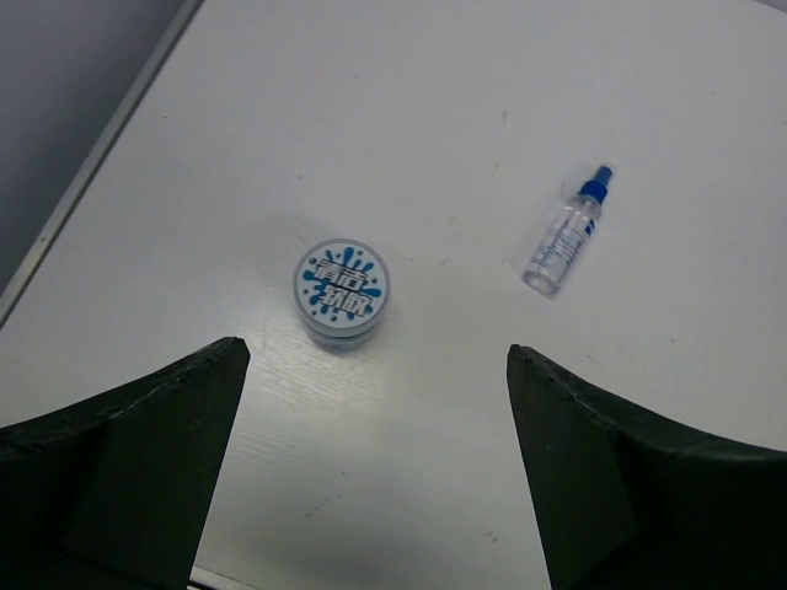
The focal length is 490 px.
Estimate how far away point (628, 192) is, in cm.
44.1
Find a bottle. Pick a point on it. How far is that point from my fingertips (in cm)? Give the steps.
Where the fingertips would meet: at (373, 353), depth ≈ 14.9 cm
Bottle: at (561, 246), depth ≈ 38.7 cm
Forward = object depth - fingertip depth = 38.7 - 14.9 = 23.8 cm
Right of the fingertips ≈ 14.1 cm
Down from the fingertips ≈ -5.9 cm
Total distance = √(forward² + right² + down²) = √(23.8² + 14.1² + (-5.9)²) = 28.3 cm
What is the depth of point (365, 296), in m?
0.315
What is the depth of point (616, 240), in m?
0.427
